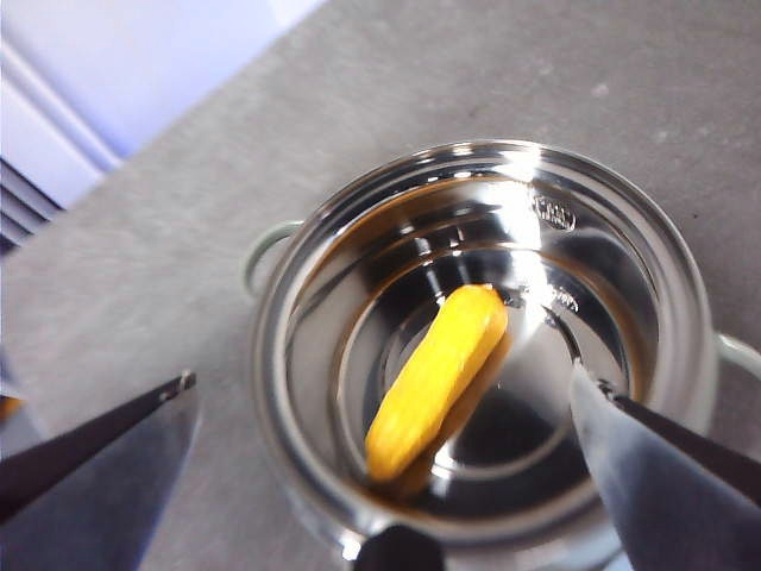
Prompt: Left or right: which way must the jaws travel to line up with the corn at x=435, y=378?
Response: right

Prompt: Along the approach vector, what's the offset from the TCP to the corn at x=435, y=378?
Response: 15.7 centimeters

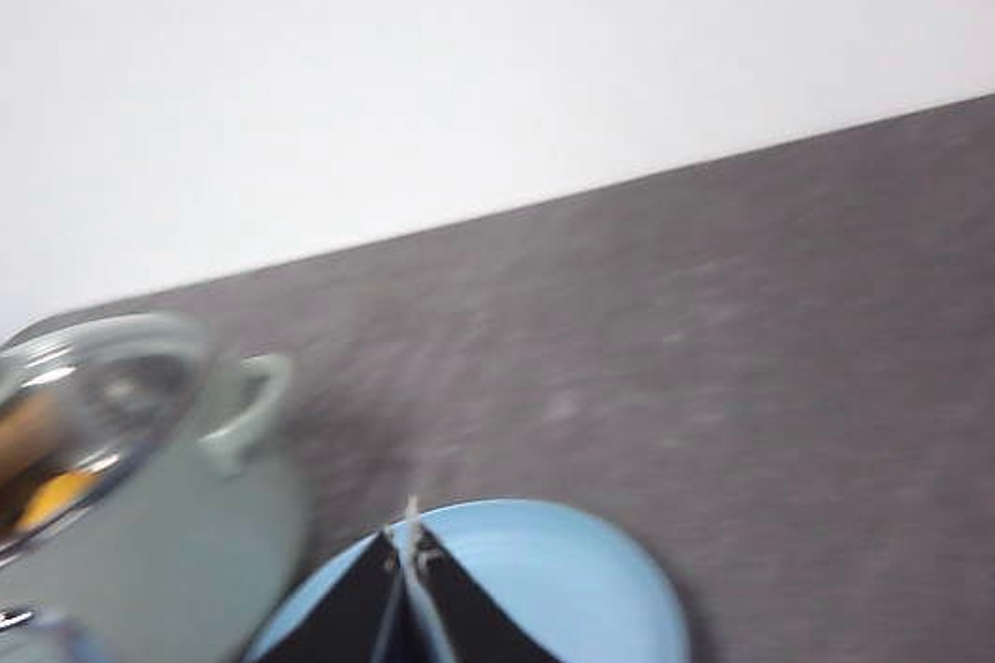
Prompt: Left or right: which way must the jaws travel to line up with the plate at x=580, y=595?
Response: right

Prompt: Along the approach vector, what's the offset from the TCP to the plate at x=580, y=595?
Response: 20.8 centimeters

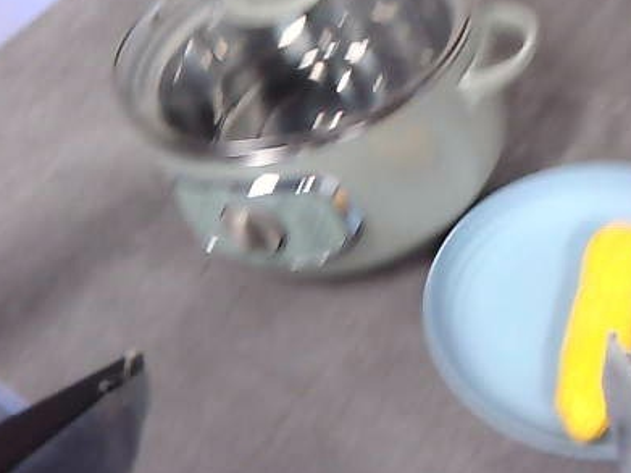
Prompt: Left or right: which way must the jaws travel to line up with the corn at x=607, y=322?
Response: right

Prompt: Along the approach vector, what's the offset from the TCP to the corn at x=607, y=322?
Response: 23.4 centimeters

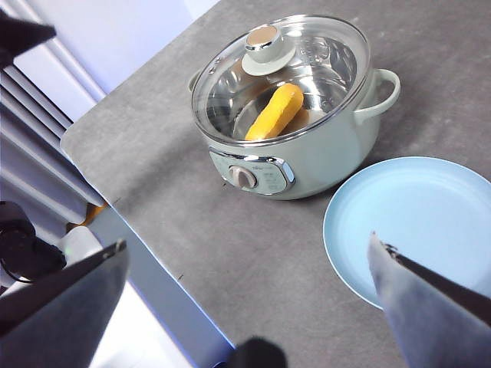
Prompt: Left or right: which way must the jaws travel to line up with the plate at x=414, y=222?
Response: right

Prompt: Along the approach vector, what's the offset from the TCP to the plate at x=414, y=222?
Response: 24.8 centimeters

